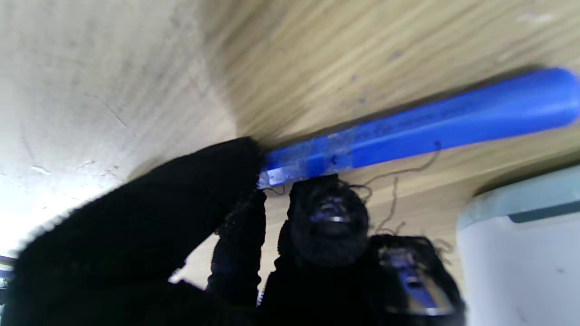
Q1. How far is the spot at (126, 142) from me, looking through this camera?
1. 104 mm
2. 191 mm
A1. 1

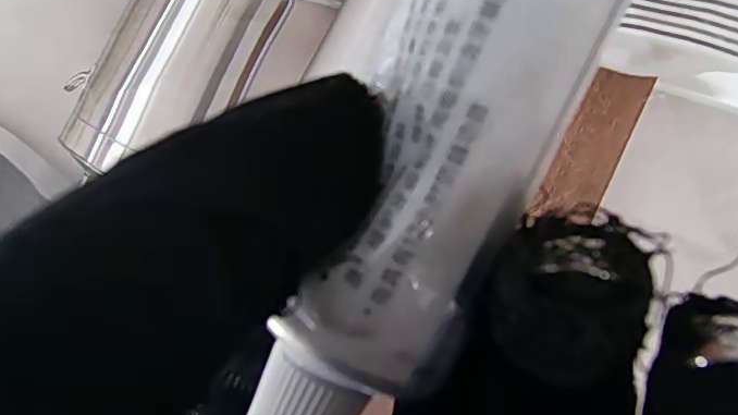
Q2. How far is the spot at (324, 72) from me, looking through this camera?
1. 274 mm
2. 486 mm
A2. 2

